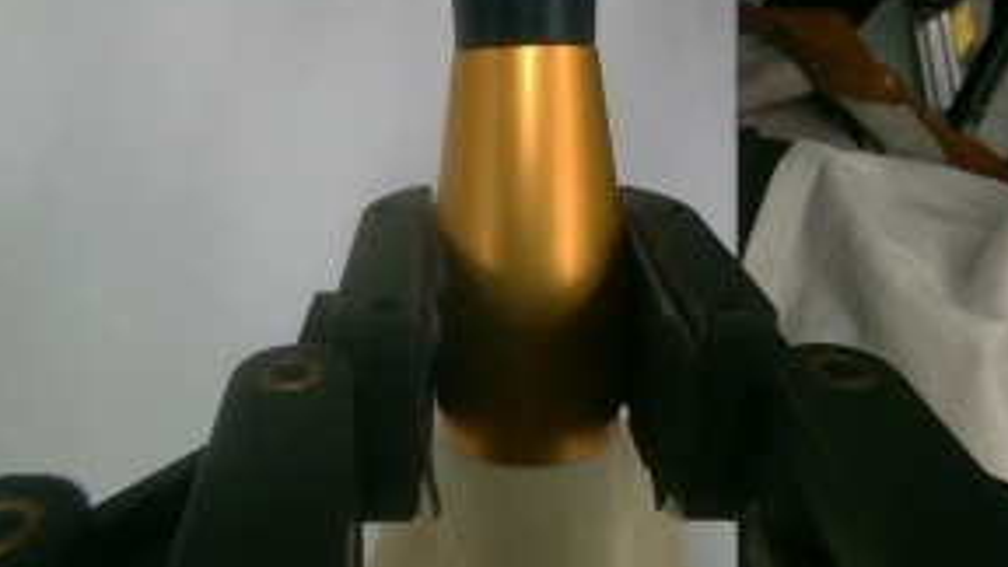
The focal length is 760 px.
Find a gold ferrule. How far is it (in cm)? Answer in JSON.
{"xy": [526, 197], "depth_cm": 7.3}
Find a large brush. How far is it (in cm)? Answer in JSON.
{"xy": [551, 544], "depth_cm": 7.4}
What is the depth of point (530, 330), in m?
0.073
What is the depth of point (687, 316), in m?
0.067
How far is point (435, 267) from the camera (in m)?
0.077
